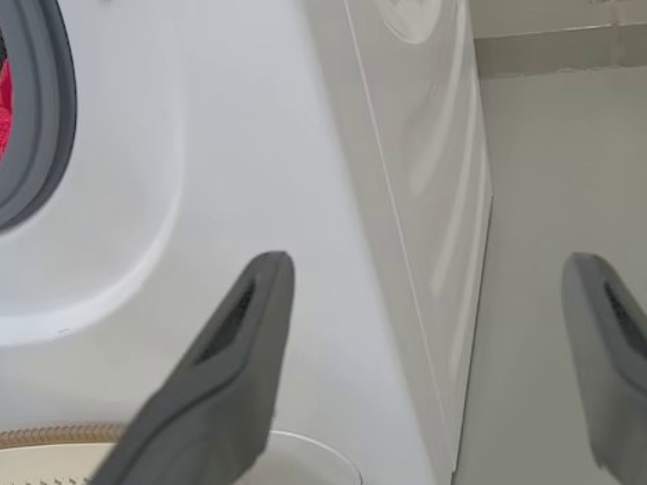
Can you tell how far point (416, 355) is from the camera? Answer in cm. Around 46.8 centimetres.
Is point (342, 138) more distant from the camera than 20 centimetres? yes
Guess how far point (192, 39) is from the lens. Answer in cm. Depth: 31.6 centimetres.
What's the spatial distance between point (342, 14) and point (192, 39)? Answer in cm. 7.4 centimetres
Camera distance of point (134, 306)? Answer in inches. Close to 17.7 inches.
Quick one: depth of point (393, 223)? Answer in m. Roughly 0.421 metres from the viewpoint.
